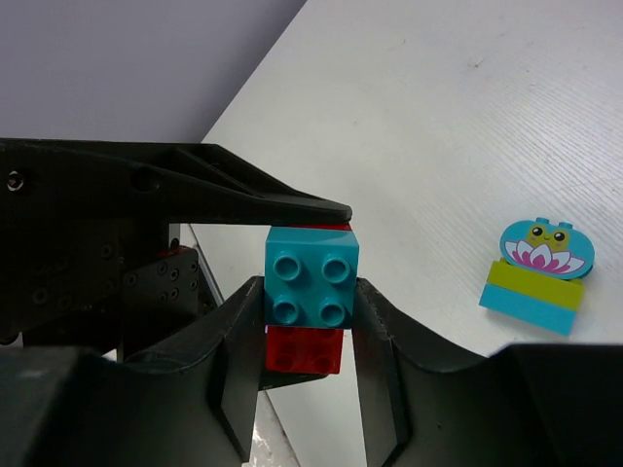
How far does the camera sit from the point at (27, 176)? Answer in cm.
10.3 centimetres
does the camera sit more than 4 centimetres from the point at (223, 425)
Yes
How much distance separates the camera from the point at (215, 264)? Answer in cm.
55.2 centimetres
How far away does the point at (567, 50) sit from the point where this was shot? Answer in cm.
33.2 centimetres
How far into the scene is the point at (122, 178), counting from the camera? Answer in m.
0.121 metres
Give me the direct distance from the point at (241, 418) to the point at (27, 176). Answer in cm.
8.6 centimetres
